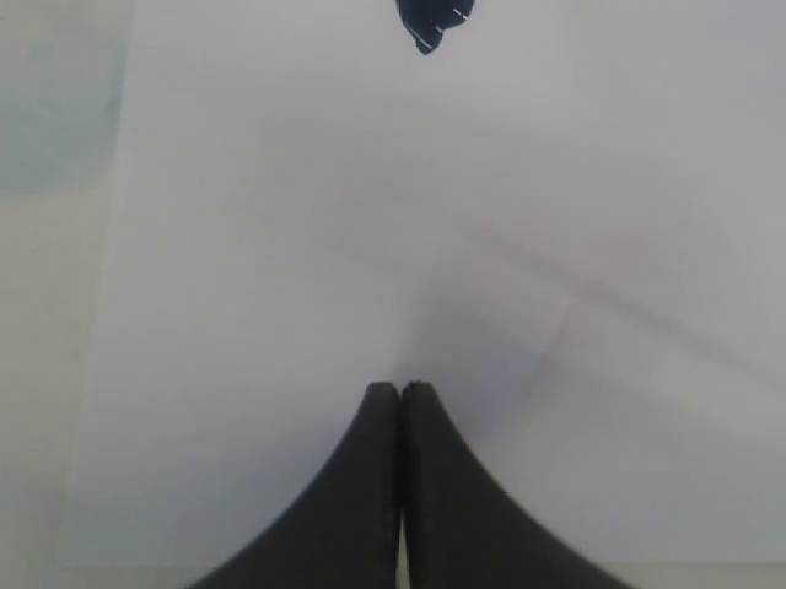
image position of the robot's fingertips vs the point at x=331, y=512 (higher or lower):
higher
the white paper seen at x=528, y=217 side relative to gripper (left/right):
right
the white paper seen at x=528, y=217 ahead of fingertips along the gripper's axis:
4.0 centimetres
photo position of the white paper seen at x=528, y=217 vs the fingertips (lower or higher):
higher
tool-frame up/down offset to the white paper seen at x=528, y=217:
up 3.2 centimetres
